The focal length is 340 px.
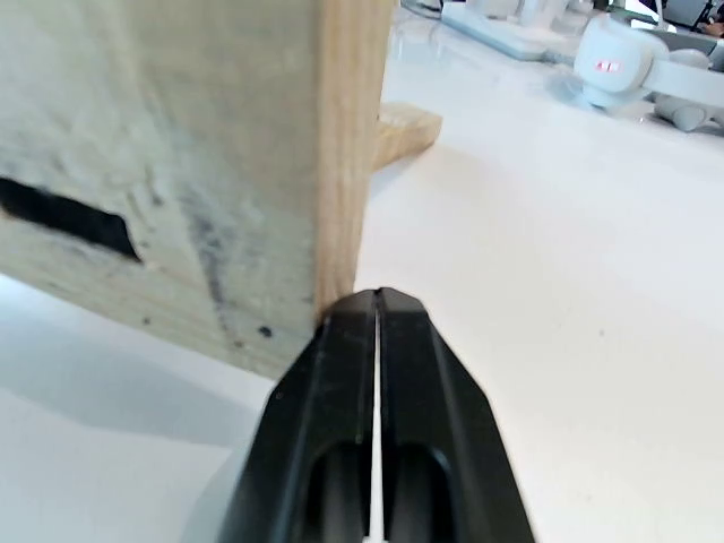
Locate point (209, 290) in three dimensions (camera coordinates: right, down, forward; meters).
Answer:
(-0.037, 0.001, 0.080)

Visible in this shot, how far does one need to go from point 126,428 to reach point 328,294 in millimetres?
86

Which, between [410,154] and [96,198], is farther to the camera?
[410,154]

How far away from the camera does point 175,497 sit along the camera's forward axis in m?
0.099

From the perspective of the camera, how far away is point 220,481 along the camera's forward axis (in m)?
0.102

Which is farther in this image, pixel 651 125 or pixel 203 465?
pixel 651 125

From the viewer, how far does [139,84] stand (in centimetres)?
6.1

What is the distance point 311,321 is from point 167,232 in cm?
3.5

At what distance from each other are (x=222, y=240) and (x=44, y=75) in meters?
0.045

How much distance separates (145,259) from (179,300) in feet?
0.041

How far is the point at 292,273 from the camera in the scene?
2.80 inches

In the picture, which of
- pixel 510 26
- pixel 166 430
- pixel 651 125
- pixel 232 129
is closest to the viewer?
pixel 232 129

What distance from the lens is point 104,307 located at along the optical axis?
99 millimetres

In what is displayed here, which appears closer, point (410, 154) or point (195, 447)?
point (195, 447)

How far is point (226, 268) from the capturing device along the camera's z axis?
0.074 m

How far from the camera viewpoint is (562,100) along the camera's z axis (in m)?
0.374

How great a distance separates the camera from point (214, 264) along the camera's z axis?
75 millimetres

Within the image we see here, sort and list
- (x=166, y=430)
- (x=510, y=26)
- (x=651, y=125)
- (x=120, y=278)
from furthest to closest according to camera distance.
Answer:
(x=510, y=26) > (x=651, y=125) > (x=166, y=430) > (x=120, y=278)

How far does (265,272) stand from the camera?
73 millimetres

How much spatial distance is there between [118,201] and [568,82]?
20.67 inches

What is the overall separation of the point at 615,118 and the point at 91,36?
0.439m

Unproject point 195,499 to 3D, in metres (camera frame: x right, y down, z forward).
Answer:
(-0.049, 0.061, 0.099)

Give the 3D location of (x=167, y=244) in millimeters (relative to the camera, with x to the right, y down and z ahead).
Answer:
(-43, -9, 74)
